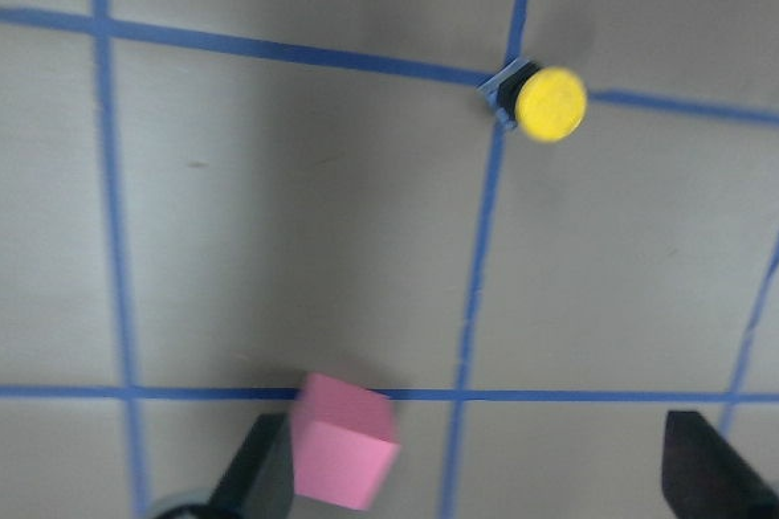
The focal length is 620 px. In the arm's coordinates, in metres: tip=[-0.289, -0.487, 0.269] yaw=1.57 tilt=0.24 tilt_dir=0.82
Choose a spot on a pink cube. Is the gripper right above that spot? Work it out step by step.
Pink cube: at (346, 446)
Going straight down, the gripper lands at: (383, 187)
Gap right in the image ≈ -0.038 m
Gap up in the image ≈ -0.162 m
Image right, in the arm's axes = (cos(yaw), sin(yaw)) = (cos(1.57), sin(1.57)) = (0.001, 1.000)
Image up, in the arm's axes = (-sin(yaw), cos(yaw)) = (-1.000, 0.001)
Move = gap right × image right + gap up × image up = -0.038 × (0.001, 1.000) + (-0.162) × (-1.000, 0.001) = (0.162, -0.038) m
Goal = tip + move = (-0.289, -0.487) + (0.162, -0.038) = (-0.127, -0.525) m
Length of the move = √(0.162² + (-0.038)²) = 0.166 m
Lined up (within 0.02 m)? 0.166 ≥ 0.02, so no
